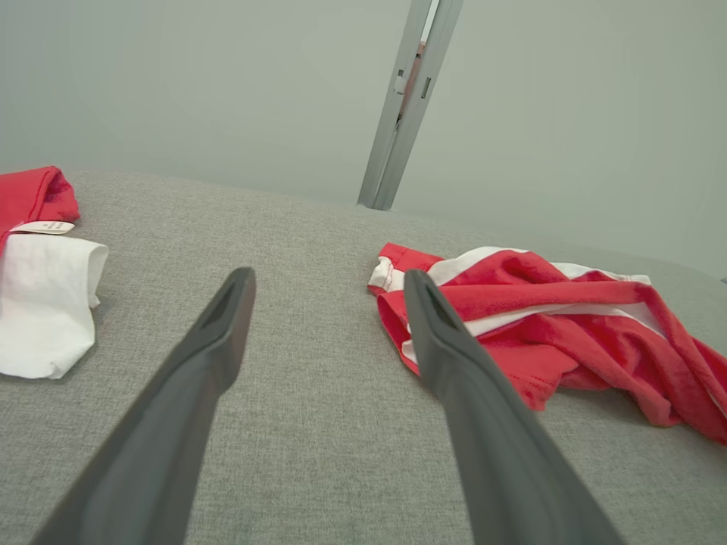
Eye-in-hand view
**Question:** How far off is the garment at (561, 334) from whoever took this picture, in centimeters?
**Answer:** 25.7 cm.

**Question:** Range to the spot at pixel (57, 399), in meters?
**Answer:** 0.166 m.

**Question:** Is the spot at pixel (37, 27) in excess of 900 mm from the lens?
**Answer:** Nope.

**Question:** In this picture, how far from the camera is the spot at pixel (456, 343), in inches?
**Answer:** 3.2 in.

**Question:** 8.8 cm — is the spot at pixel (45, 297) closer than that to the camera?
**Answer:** Nope.

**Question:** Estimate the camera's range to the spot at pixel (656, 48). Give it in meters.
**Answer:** 0.669 m.

